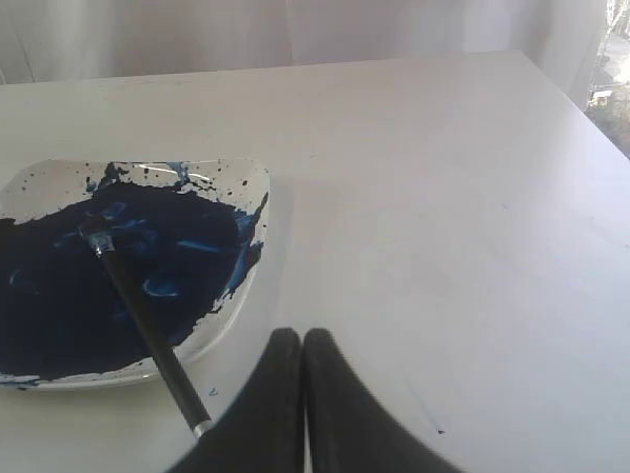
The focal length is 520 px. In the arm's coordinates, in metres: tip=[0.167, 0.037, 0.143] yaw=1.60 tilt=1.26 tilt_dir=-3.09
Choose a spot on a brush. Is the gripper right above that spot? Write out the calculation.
Brush: pixel (143, 310)
Where the gripper would land: below the image
Offset right in the image ~ -0.106 m
Offset up in the image ~ 0.164 m
Image right, in the arm's axes = (cos(yaw), sin(yaw)) = (cos(1.60), sin(1.60)) = (-0.029, 1.000)
Image up, in the arm's axes = (-sin(yaw), cos(yaw)) = (-1.000, -0.029)
Move = offset right * image right + offset up * image up = -0.106 * (-0.029, 1.000) + 0.164 * (-1.000, -0.029) = (-0.161, -0.111) m
Target = tip + move = (0.167, 0.037) + (-0.161, -0.111) = (0.006, -0.074) m
Length of the move = sqrt((-0.161)**2 + (-0.111)**2) = 0.196 m
Lined up (within 0.02 m)? 0.196 >= 0.02, so no
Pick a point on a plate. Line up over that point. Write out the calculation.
Plate: pixel (52, 174)
Where the gripper would land: below the image
Offset right in the image ~ -0.223 m
Offset up in the image ~ 0.330 m
Image right, in the arm's axes = (cos(yaw), sin(yaw)) = (cos(1.60), sin(1.60)) = (-0.029, 1.000)
Image up, in the arm's axes = (-sin(yaw), cos(yaw)) = (-1.000, -0.029)
Move = offset right * image right + offset up * image up = -0.223 * (-0.029, 1.000) + 0.330 * (-1.000, -0.029) = (-0.324, -0.233) m
Target = tip + move = (0.167, 0.037) + (-0.324, -0.233) = (-0.157, -0.196) m
Length of the move = sqrt((-0.324)**2 + (-0.233)**2) = 0.399 m
Lined up before the move (within 0.02 m)? 0.399 >= 0.02, so no
